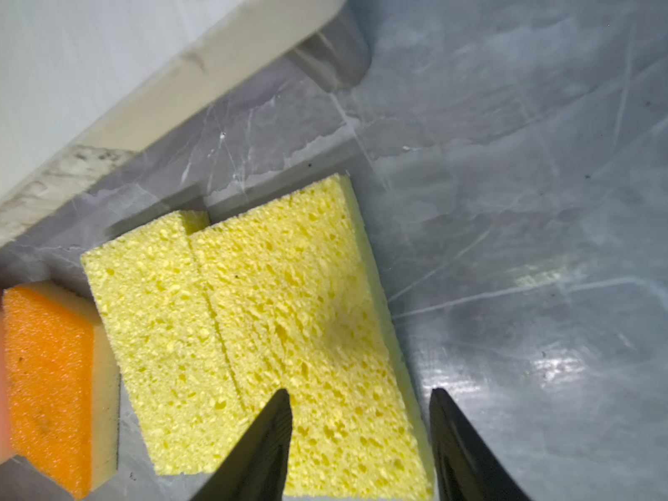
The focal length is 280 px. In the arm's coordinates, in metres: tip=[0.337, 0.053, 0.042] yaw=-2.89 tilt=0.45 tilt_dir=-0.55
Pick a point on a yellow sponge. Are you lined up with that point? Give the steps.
Yellow sponge: at (287, 263)
Spot straight below the gripper: (369, 374)
Gap right in the picture: about -0.034 m
Gap up in the picture: about 0.039 m
Picture right, in the arm's axes = (cos(yaw), sin(yaw)) = (cos(-2.89), sin(-2.89)) = (-0.969, -0.249)
Picture up, in the arm's axes = (-sin(yaw), cos(yaw)) = (0.249, -0.969)
Move = gap right * picture right + gap up * picture up = -0.034 * (-0.969, -0.249) + 0.039 * (0.249, -0.969) = (0.043, -0.029) m
Target = tip + move = (0.337, 0.053) + (0.043, -0.029) = (0.380, 0.024) m
Length of the move = sqrt(0.043^2 + (-0.029)^2) = 0.052 m
Lined up (within 0.02 m)? 0.052 >= 0.02, so no
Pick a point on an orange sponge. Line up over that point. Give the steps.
Orange sponge: at (59, 355)
Spot straight below the gripper: (369, 374)
Gap right in the picture: about -0.179 m
Gap up in the picture: about -0.018 m, ignoring height (the point only appears above the landing spot because of the viewpoint)
Picture right, in the arm's axes = (cos(yaw), sin(yaw)) = (cos(-2.89), sin(-2.89)) = (-0.969, -0.249)
Picture up, in the arm's axes = (-sin(yaw), cos(yaw)) = (0.249, -0.969)
Move = gap right * picture right + gap up * picture up = -0.179 * (-0.969, -0.249) + (-0.018) * (0.249, -0.969) = (0.169, 0.062) m
Target = tip + move = (0.337, 0.053) + (0.169, 0.062) = (0.506, 0.115) m
Length of the move = sqrt(0.169^2 + 0.062^2) = 0.180 m
Already lined up (within 0.02 m)? 0.180 >= 0.02, so no
